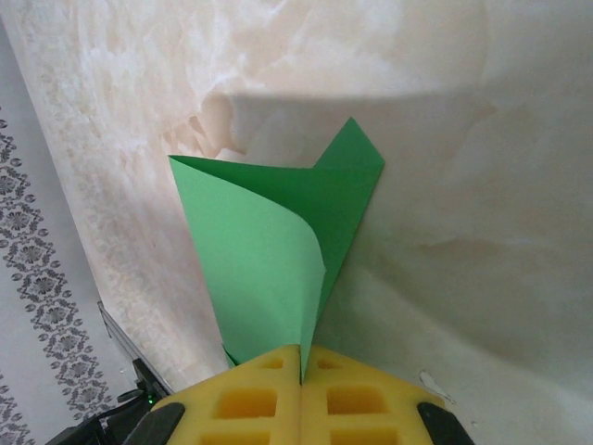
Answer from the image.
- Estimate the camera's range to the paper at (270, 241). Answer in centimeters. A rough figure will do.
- 11 cm.
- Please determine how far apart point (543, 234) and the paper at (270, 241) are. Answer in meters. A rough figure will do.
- 0.07 m.
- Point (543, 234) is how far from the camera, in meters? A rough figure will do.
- 0.07 m.
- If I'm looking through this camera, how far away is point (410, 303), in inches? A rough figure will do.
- 4 in.
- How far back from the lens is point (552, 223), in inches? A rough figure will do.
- 3 in.
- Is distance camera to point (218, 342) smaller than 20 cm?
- No.
